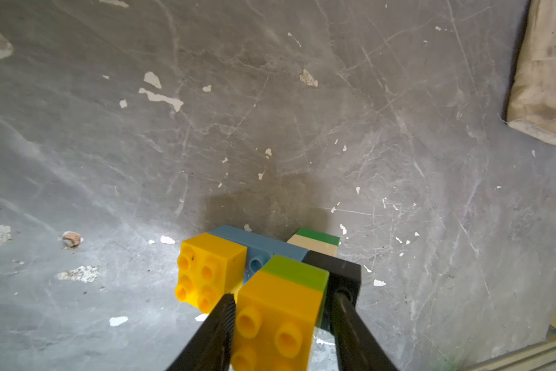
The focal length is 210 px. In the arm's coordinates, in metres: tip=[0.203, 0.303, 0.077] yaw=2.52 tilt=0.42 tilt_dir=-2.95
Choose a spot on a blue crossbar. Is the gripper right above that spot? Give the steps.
Blue crossbar: pixel (260, 247)
Going straight down, the gripper lands at: (283, 304)
Error right in the picture ≈ -0.004 m
Error up in the picture ≈ 0.013 m
Picture right, in the arm's axes = (cos(yaw), sin(yaw)) = (cos(2.52), sin(2.52)) = (-0.813, 0.582)
Picture up, in the arm's axes = (-sin(yaw), cos(yaw)) = (-0.582, -0.813)
Move = error right × picture right + error up × picture up = -0.004 × (-0.813, 0.582) + 0.013 × (-0.582, -0.813) = (-0.004, -0.013) m
Goal = tip + move = (0.203, 0.303) + (-0.004, -0.013) = (0.199, 0.290) m
Distance to move = √((-0.004)² + (-0.013)²) = 0.014 m
Lined up (within 0.02 m)? 0.014 < 0.02, so yes
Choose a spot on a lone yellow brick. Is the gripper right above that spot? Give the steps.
Lone yellow brick: pixel (211, 266)
Going straight down, the gripper lands at: (283, 304)
Error right in the picture ≈ -0.031 m
Error up in the picture ≈ 0.009 m
Picture right, in the arm's axes = (cos(yaw), sin(yaw)) = (cos(2.52), sin(2.52)) = (-0.813, 0.582)
Picture up, in the arm's axes = (-sin(yaw), cos(yaw)) = (-0.582, -0.813)
Move = error right × picture right + error up × picture up = -0.031 × (-0.813, 0.582) + 0.009 × (-0.582, -0.813) = (0.020, -0.025) m
Goal = tip + move = (0.203, 0.303) + (0.020, -0.025) = (0.223, 0.278) m
Distance to move = √(0.020² + (-0.025)²) = 0.032 m
Lined up (within 0.02 m)? 0.032 ≥ 0.02, so no
